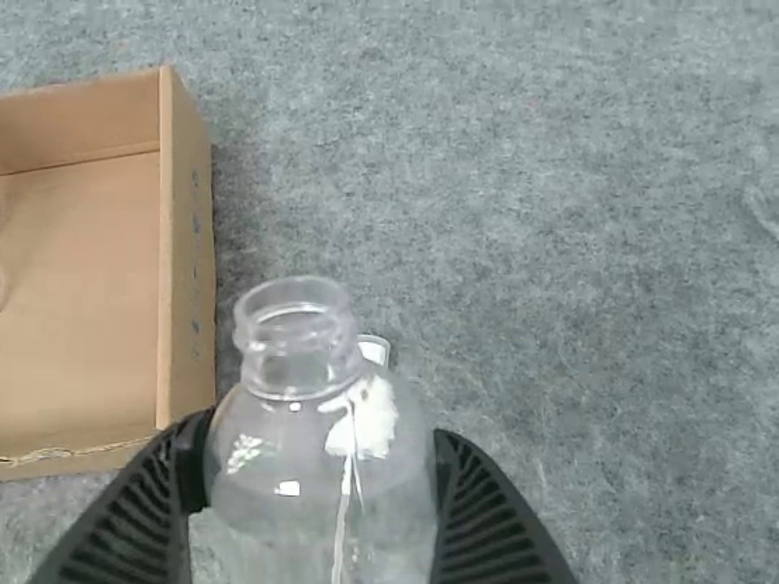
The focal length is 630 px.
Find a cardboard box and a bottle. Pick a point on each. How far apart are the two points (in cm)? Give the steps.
Cardboard box: at (96, 355), depth ≈ 29.1 cm
Bottle: at (321, 451), depth ≈ 11.7 cm
Difference across the image ≈ 11.0 cm
Depth difference = 29.1 − 11.7 = 17.4 cm
Total distance = √(difference across the image² + depth difference²) = √(11.0² + 17.4²) = 20.6 cm
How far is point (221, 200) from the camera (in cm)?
31.8
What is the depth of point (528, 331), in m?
0.27
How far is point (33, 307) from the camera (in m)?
0.30
